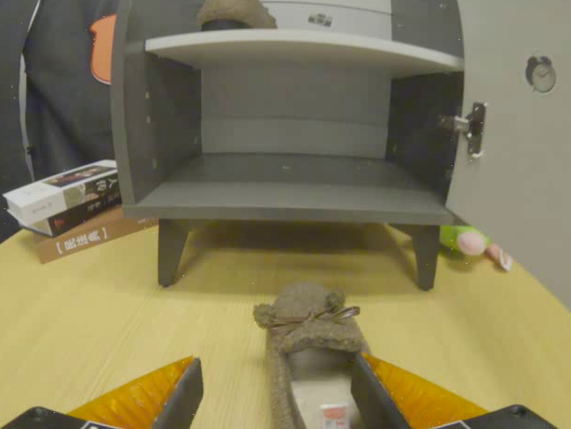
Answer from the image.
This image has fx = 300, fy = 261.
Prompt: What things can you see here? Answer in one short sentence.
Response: There is a small open cabinet, some books, a fuzzy brown slipper-like item, a green and pink object, and a gripper with orange pads.

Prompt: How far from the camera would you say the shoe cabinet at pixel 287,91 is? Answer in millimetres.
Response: Around 524 mm

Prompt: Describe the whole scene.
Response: A small grey cabinet with its door open stands on a light wooden surface, with a fuzzy brown item on its upper shelf and its lower compartment empty. A similar fuzzy brown item with a bow lies in front of it, between the orange-padded fingers of a gripper. Books are stacked on the left, and a green and pink object lies on the right.

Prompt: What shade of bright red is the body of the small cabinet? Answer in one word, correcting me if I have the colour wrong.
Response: Grey

